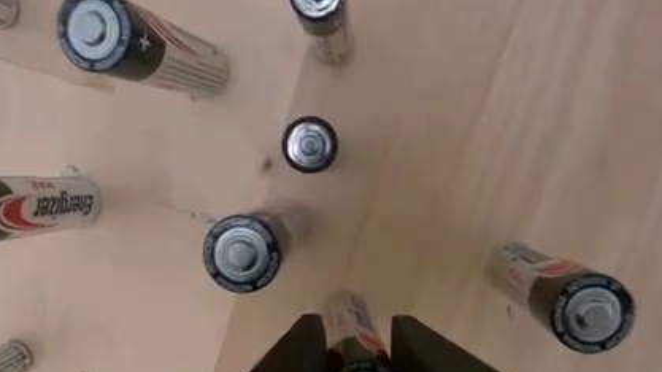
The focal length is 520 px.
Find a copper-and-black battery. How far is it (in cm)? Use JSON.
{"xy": [119, 42], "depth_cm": 8.6}
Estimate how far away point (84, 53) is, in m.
0.086
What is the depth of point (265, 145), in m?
0.133
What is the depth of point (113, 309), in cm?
14.6
